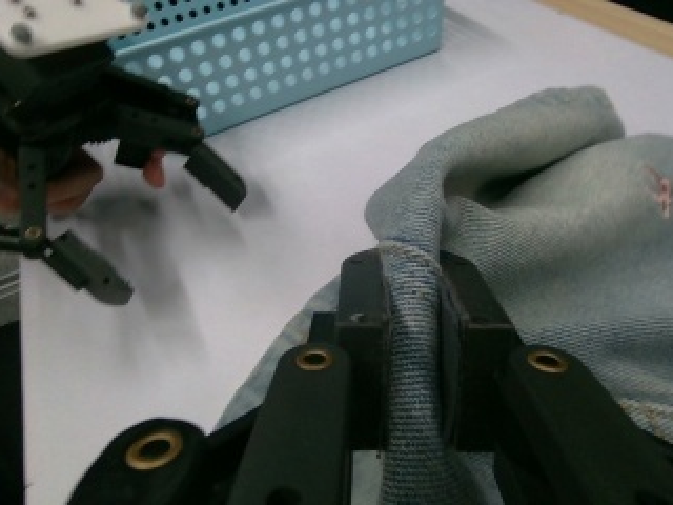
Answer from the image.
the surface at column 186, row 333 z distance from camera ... 249 mm
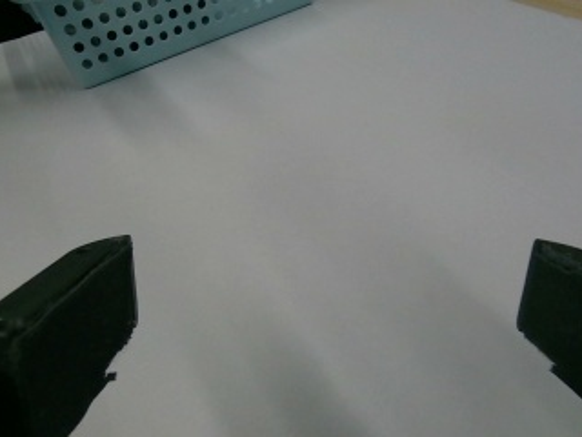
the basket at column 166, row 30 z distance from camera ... 371 mm
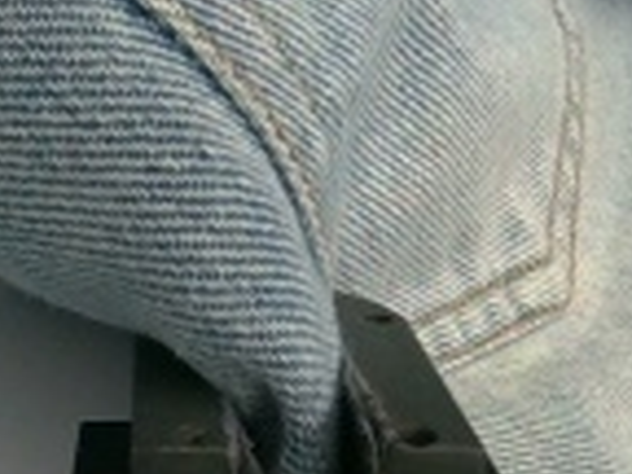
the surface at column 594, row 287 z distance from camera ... 179 mm
